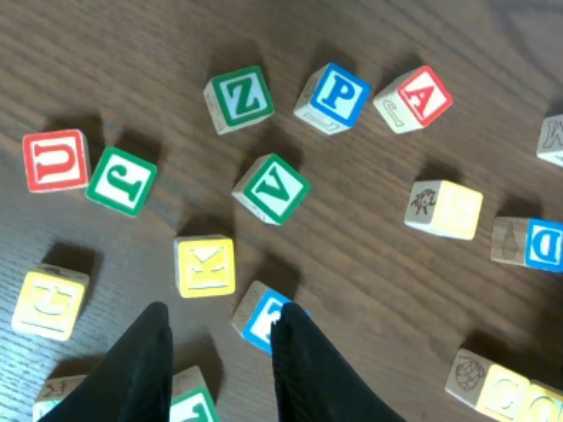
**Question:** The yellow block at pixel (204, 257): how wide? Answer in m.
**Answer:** around 0.031 metres

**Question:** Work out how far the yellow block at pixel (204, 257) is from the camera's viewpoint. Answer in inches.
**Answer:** around 9.9 inches

